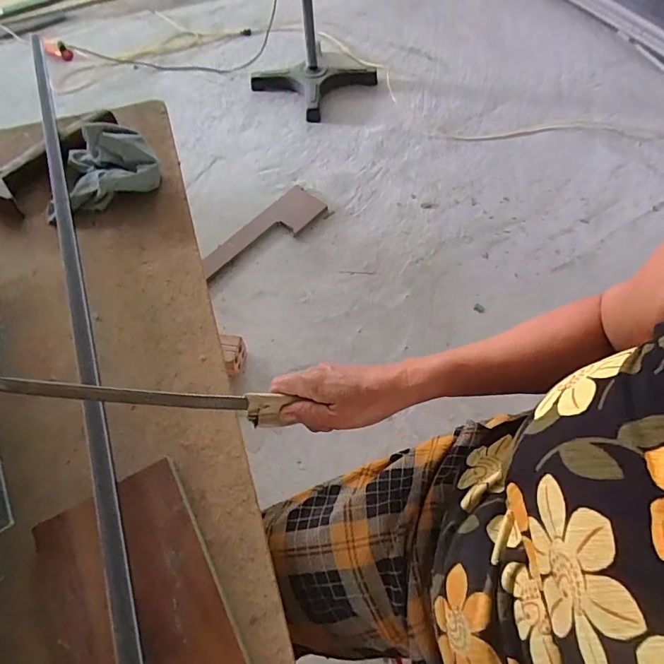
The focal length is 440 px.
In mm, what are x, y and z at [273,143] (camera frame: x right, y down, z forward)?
(-196, -637, 1478)

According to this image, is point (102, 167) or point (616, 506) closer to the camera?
point (616, 506)

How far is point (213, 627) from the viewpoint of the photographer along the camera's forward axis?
0.36m

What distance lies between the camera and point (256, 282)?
3.980 ft

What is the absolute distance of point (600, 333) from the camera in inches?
14.00

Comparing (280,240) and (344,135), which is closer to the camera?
(280,240)

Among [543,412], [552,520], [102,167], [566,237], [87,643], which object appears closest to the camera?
[552,520]

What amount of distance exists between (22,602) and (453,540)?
362 millimetres

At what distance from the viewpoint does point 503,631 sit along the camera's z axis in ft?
0.92

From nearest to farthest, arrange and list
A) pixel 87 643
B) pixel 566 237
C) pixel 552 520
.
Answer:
pixel 552 520, pixel 87 643, pixel 566 237

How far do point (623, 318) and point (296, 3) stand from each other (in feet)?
6.70

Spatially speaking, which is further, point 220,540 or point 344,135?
point 344,135

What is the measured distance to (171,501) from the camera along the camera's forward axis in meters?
0.41

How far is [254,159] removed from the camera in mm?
1445

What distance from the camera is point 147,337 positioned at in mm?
514

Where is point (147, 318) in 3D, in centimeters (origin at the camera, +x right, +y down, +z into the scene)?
(-22.2, -1.6, 52.7)

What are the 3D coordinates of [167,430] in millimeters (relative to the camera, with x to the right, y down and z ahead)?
(-172, 103, 460)

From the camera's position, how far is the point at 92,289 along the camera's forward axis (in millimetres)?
547

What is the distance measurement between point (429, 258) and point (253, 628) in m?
1.06

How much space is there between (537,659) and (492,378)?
20.3cm

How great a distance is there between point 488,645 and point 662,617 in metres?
0.14

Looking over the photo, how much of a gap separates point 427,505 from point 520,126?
58.43 inches

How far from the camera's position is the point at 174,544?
0.39 m
